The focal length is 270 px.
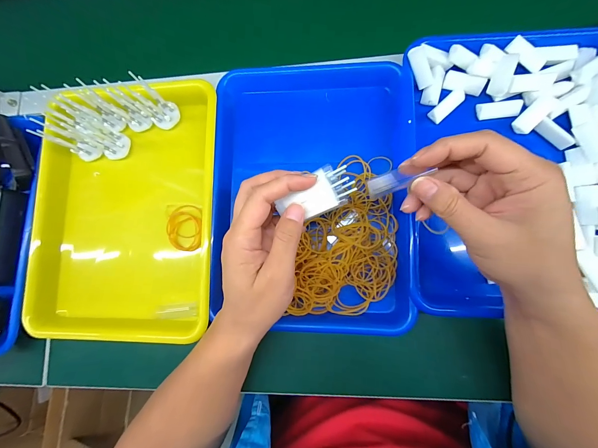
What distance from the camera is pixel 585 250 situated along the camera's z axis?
295 millimetres

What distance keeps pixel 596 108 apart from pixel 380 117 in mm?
241

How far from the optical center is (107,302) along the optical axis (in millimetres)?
432

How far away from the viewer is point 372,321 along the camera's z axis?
32.5 cm

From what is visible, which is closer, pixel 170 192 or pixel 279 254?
pixel 279 254

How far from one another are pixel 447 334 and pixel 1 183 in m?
0.65

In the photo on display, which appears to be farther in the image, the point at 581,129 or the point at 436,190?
the point at 581,129

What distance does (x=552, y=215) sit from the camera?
0.19m

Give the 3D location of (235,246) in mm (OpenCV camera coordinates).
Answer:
(-53, 19, 226)

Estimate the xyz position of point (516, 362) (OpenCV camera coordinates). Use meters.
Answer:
(0.219, 0.140, 0.272)

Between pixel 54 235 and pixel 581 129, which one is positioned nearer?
pixel 581 129

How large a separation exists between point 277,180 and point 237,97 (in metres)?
0.20

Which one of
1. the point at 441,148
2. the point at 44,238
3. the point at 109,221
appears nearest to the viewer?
the point at 441,148

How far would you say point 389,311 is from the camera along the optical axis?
0.32 meters

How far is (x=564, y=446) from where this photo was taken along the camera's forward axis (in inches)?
9.54

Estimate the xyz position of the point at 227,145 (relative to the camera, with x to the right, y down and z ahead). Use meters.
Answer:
(-0.095, -0.104, 0.358)

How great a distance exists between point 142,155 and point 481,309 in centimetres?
54.1

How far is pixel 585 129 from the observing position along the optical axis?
12.26 inches

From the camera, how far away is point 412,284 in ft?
1.00

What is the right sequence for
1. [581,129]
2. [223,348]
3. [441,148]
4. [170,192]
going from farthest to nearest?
[170,192] > [581,129] > [223,348] > [441,148]

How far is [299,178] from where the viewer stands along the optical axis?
23.1 centimetres

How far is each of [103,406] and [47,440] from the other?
0.13m

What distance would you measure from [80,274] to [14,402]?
690mm
